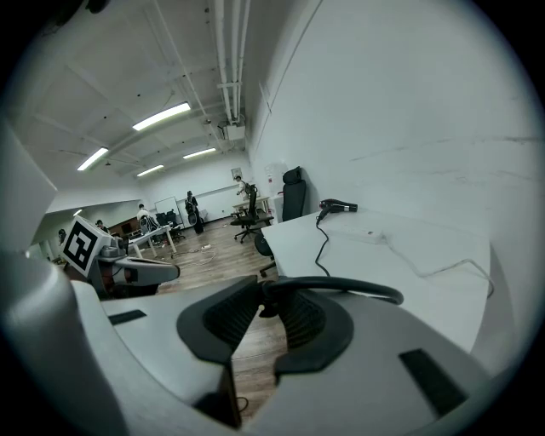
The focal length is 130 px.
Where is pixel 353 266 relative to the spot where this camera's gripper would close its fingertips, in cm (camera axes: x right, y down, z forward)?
(23.1, 8.8, 19.3)

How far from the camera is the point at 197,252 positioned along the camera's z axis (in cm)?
266.8

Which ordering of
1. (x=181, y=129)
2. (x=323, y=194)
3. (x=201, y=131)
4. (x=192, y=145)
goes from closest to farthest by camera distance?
(x=323, y=194), (x=181, y=129), (x=201, y=131), (x=192, y=145)

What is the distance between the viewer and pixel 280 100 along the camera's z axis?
1.257 meters

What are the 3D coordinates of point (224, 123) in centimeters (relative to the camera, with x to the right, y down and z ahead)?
(-129.3, -254.7, 302.9)

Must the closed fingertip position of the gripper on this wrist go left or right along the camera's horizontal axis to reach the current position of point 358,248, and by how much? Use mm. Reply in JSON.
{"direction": "right", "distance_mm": 292}

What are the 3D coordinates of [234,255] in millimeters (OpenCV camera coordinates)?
(-670, 744, 2272)

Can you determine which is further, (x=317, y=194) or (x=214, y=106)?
(x=214, y=106)

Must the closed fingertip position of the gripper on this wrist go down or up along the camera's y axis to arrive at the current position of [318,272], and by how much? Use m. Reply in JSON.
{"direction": "down", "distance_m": 0.105}

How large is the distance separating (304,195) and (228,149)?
14.381 ft

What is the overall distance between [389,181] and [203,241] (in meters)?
3.842

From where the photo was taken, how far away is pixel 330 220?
67.6 cm

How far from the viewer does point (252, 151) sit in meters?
3.839

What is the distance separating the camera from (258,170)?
3.805 metres

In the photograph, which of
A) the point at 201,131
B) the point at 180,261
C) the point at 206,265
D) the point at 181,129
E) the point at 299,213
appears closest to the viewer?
the point at 299,213

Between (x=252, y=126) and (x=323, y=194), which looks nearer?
(x=323, y=194)

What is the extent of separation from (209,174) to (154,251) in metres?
3.313

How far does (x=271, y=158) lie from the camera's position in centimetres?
235.3

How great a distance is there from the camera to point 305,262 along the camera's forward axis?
0.381 meters

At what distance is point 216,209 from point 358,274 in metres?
5.216

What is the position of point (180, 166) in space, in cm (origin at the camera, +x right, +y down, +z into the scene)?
(-367.1, -196.9, 446.5)

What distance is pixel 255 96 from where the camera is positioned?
6.538 ft

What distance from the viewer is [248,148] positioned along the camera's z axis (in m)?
4.451

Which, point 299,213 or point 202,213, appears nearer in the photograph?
point 299,213

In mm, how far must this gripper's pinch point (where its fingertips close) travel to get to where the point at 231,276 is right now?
1851

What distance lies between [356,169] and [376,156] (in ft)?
0.536

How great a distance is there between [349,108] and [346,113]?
3.9cm
